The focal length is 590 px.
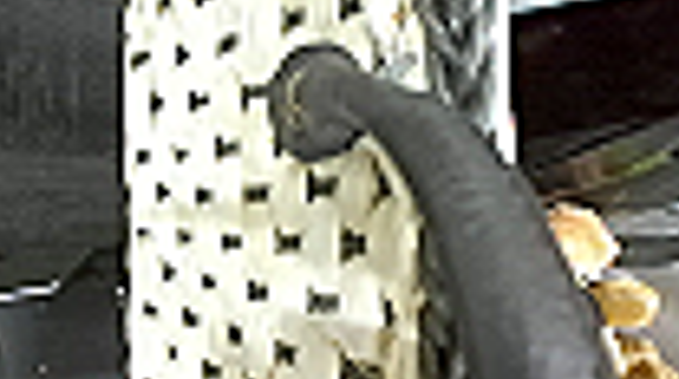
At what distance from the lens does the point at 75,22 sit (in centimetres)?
77.6

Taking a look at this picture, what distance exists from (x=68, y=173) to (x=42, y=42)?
6.79 inches

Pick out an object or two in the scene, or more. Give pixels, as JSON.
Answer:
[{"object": "basket", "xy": [264, 238]}]

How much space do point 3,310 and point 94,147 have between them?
0.35 meters

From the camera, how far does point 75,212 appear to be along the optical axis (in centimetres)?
77.7

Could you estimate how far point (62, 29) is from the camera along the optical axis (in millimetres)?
766

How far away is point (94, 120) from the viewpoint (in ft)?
2.60

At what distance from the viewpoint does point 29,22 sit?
0.74 m

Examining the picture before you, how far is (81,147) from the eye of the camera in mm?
783

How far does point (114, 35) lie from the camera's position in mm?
807

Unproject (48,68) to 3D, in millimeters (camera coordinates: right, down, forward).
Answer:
(-379, -158, 756)

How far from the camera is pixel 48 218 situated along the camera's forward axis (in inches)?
29.84

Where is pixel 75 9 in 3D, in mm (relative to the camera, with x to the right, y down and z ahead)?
(-354, -241, 775)
